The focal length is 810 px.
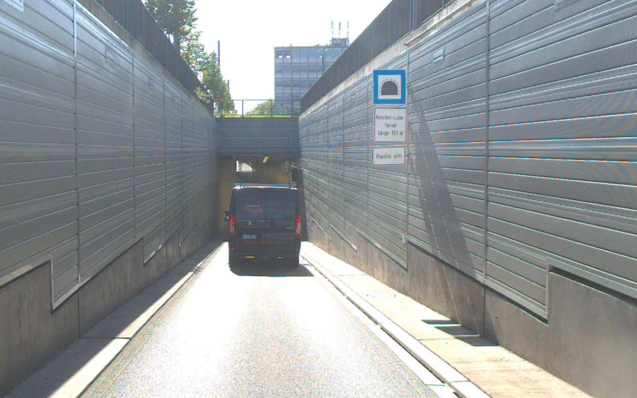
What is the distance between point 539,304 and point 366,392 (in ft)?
7.06

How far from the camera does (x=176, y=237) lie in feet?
71.3

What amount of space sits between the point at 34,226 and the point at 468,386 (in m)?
4.17

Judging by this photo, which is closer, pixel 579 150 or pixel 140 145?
pixel 579 150

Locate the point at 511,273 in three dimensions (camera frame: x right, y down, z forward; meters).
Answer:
(2.11, 0.78, 9.07)

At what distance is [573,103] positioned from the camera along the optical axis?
731cm

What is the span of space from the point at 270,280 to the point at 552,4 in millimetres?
11247

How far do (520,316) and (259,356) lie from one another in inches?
111

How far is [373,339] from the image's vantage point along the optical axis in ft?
32.6

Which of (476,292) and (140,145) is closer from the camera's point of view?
(476,292)

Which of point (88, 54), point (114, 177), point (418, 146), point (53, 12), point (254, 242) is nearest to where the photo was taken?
point (53, 12)

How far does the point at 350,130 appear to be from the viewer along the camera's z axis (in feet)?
75.5

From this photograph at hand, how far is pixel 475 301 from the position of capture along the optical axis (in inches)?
413

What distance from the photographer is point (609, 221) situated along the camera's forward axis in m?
6.64

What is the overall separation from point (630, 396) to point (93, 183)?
6743mm

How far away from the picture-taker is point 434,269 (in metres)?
12.8

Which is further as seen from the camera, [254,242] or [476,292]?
[254,242]

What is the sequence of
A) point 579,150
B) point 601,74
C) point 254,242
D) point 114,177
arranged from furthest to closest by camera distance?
point 254,242 > point 114,177 > point 579,150 > point 601,74

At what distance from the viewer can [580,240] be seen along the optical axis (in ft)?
23.6

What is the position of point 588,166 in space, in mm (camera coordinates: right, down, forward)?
(2282, -259, 7042)

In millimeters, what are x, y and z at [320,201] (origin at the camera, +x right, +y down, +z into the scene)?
(82, 74, 33998)

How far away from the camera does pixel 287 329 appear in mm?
10747

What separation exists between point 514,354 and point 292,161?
48.0 m
